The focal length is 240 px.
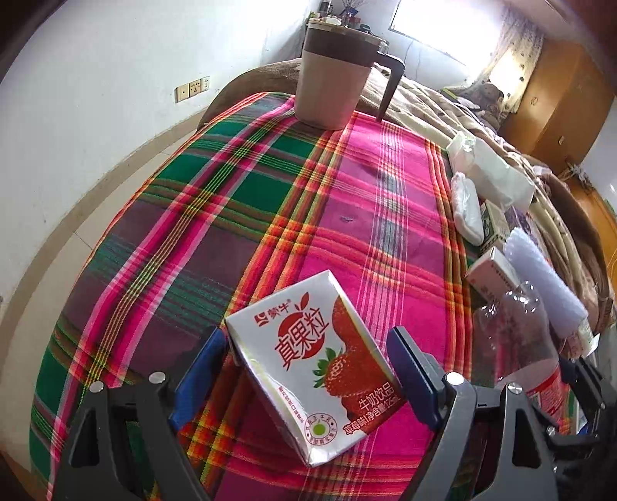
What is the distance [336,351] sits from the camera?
0.09 metres

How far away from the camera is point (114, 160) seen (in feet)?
2.32

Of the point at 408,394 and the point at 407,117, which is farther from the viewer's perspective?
the point at 407,117

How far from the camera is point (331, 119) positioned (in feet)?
0.80

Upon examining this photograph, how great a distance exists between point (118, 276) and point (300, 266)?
4.62 inches

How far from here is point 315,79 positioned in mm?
203

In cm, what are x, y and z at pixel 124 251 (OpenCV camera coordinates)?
(-11.9, -1.0, 12.4)

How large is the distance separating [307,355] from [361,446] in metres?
0.07

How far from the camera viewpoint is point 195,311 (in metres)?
0.12

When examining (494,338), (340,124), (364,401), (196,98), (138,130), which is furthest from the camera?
(196,98)

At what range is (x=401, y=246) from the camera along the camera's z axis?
0.17m

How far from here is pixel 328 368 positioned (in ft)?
0.27

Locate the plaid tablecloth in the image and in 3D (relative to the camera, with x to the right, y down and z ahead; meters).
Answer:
[239, 201], at (-0.047, -0.047, 0.163)

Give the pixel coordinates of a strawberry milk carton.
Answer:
(321, 363)

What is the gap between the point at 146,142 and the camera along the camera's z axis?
82.9 cm

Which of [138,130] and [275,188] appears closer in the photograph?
[275,188]

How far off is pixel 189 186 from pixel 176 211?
0.03 meters

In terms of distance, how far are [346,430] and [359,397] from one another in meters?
0.01

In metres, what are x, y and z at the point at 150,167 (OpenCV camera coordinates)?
(-0.731, -0.473, 0.889)
